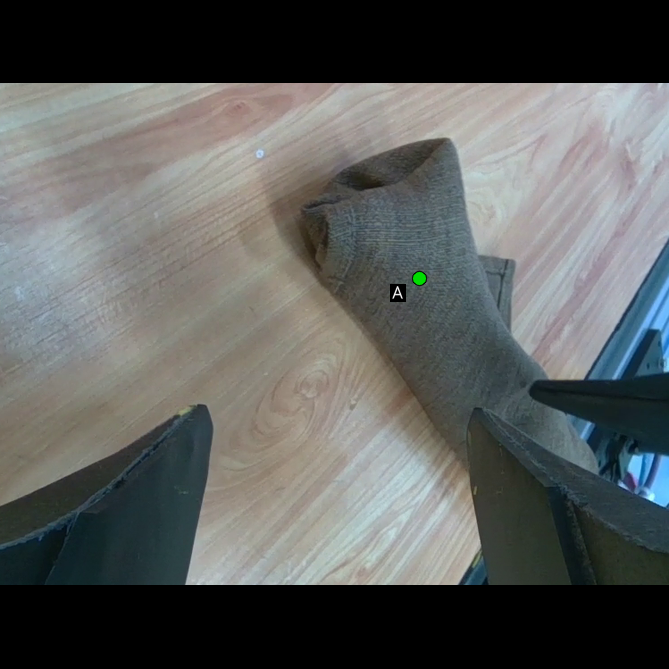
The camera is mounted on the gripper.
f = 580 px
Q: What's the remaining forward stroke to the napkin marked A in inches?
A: 3.4 inches more.
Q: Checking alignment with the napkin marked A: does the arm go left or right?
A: Looks like right.
